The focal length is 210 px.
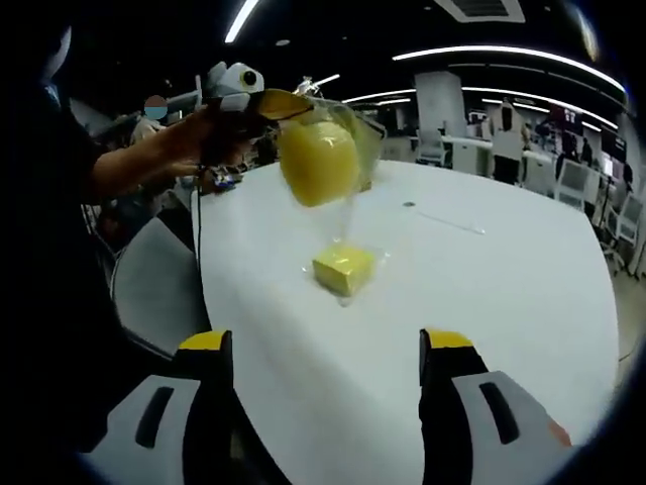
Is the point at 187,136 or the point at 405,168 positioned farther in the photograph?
the point at 405,168

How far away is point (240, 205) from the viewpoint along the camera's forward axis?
0.88m

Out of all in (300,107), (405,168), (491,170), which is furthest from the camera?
(491,170)

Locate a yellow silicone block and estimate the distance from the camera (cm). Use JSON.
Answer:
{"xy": [345, 269], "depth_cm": 32.9}

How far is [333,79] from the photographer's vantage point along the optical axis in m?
4.13

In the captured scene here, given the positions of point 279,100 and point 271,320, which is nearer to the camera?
point 279,100

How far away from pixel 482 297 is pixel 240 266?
0.49 meters

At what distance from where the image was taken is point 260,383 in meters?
0.21

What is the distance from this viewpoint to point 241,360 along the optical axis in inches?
9.69

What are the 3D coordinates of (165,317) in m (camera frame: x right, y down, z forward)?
(-0.244, 0.120, 0.243)

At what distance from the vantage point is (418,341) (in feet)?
0.78

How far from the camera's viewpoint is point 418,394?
0.17 m

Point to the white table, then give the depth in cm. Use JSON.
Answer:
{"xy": [505, 293], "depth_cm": 25.4}

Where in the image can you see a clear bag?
(355, 126)

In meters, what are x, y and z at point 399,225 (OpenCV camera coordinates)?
(0.185, -0.033, 0.511)

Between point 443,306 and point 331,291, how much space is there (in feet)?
0.60

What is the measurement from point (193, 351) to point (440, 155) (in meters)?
3.52

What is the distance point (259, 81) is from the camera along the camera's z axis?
226 mm

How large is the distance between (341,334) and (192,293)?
323 mm

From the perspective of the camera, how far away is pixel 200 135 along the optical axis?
8.42 inches
